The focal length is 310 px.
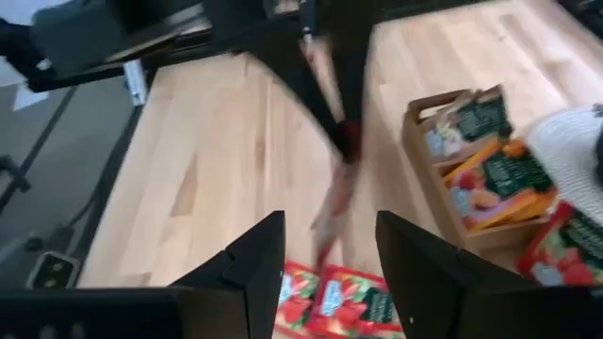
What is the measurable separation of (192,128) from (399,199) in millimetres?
331

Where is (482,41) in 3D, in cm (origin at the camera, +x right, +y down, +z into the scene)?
(28.1, -20.4, 48.0)

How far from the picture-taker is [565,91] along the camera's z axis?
39.3 centimetres

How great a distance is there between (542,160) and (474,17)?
314 millimetres

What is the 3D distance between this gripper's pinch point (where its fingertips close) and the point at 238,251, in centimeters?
4.5

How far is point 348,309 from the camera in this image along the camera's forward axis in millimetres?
284

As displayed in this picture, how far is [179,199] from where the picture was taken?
405 millimetres

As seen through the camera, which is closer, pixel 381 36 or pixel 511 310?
pixel 511 310

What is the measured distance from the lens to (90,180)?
45.5 cm

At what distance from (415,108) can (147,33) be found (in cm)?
29.5

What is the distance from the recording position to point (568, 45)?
0.441 meters

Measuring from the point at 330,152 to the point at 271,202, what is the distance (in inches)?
4.05

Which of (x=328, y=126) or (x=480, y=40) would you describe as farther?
(x=480, y=40)

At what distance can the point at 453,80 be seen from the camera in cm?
44.2

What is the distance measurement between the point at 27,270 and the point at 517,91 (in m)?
0.620

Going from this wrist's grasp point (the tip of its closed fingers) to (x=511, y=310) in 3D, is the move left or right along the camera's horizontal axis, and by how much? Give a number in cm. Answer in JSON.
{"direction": "right", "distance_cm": 2.1}

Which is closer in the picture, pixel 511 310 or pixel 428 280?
pixel 511 310

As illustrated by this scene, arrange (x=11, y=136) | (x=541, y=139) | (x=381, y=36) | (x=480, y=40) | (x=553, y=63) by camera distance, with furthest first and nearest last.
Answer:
1. (x=11, y=136)
2. (x=381, y=36)
3. (x=480, y=40)
4. (x=553, y=63)
5. (x=541, y=139)

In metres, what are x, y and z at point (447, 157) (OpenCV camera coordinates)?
(0.149, -0.014, 0.321)

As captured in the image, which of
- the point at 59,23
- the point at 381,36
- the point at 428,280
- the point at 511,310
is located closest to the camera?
the point at 511,310

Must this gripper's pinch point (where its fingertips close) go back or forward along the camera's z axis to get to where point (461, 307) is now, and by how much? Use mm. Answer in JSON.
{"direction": "back", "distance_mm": 50}

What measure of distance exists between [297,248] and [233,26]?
26.6 centimetres

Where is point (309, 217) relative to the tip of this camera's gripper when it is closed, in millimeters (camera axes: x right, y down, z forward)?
(-6, 35, 247)

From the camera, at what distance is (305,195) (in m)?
0.374

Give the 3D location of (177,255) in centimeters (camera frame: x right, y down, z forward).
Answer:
(-15.0, 10.0, 35.7)

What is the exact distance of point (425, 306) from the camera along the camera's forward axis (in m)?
0.072

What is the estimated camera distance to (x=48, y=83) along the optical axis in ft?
2.039
